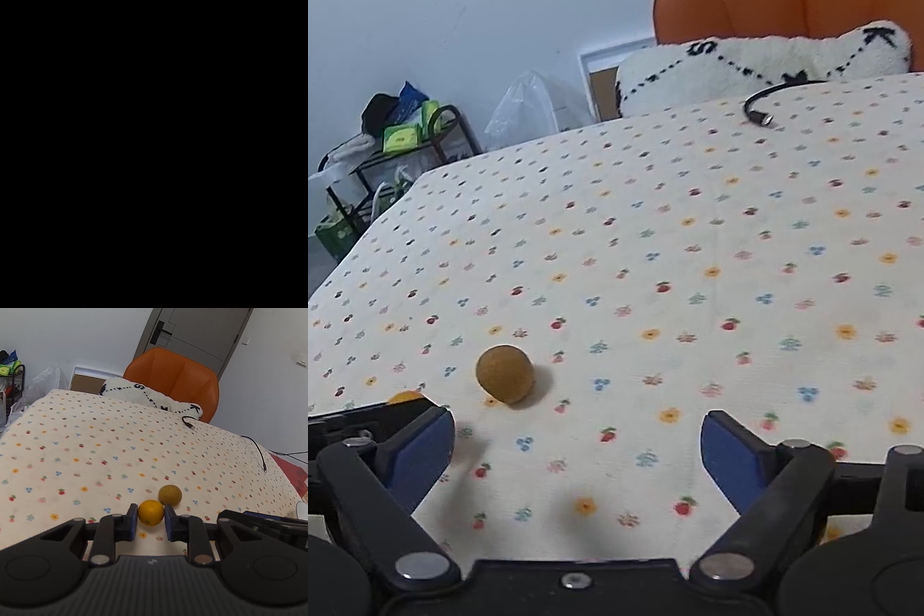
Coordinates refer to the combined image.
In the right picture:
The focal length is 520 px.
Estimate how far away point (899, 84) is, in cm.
33.6
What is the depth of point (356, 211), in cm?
204.8
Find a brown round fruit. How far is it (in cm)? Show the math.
Position in the image: (504, 374)
Endpoints: (489, 347), (522, 402)
Size in pixels = √((522 - 489)² + (402 - 347)²) = 64 px
Real size ≈ 2.9 cm
Distance = focal length · real size / size in pixels = 520 · 2.9 / 64 = 23.6 cm
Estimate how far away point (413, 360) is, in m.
0.287
